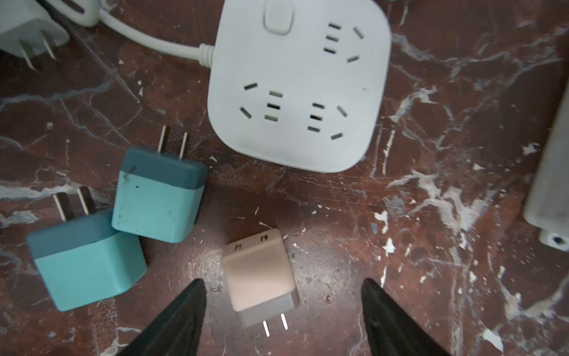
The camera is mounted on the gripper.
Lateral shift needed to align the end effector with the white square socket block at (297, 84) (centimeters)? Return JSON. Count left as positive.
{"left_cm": -0.9}
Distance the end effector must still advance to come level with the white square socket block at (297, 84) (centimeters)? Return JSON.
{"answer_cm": 6.1}
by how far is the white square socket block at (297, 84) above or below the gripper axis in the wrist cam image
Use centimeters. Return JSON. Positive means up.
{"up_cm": 8.1}
